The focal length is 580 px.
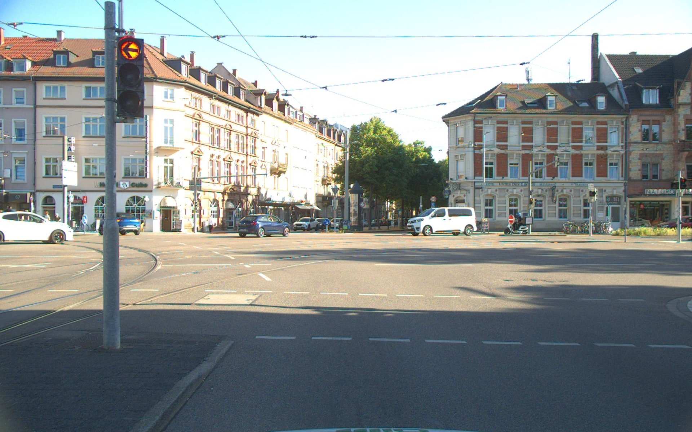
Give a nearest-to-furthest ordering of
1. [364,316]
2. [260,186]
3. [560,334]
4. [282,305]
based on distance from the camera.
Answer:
1. [560,334]
2. [364,316]
3. [282,305]
4. [260,186]

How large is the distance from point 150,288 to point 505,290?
6928 mm

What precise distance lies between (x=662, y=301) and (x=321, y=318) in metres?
6.54

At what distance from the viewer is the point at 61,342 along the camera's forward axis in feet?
21.3

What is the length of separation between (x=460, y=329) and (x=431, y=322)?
487mm

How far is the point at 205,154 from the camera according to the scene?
6319cm

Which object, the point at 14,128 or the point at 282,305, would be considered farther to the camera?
the point at 14,128

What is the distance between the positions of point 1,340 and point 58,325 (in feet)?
3.03

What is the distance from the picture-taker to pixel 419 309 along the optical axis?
921 centimetres

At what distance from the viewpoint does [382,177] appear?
72.4 meters

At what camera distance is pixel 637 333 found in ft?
25.4

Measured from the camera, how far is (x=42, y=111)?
5697cm

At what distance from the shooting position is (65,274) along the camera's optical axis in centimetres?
1356

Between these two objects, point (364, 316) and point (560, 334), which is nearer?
point (560, 334)

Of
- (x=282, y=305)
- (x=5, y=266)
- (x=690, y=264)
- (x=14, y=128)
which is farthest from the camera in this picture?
(x=14, y=128)

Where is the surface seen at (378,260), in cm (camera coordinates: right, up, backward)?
(81, -141, -1782)

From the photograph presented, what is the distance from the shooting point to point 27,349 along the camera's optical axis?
237 inches

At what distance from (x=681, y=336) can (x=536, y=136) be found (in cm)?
5326

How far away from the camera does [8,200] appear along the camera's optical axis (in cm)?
5607

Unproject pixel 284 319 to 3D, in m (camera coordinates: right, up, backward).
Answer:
(-0.95, -1.43, -8.20)

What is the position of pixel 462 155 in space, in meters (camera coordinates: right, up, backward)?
(11.20, 5.45, -58.65)

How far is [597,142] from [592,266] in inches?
1800

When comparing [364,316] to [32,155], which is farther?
[32,155]
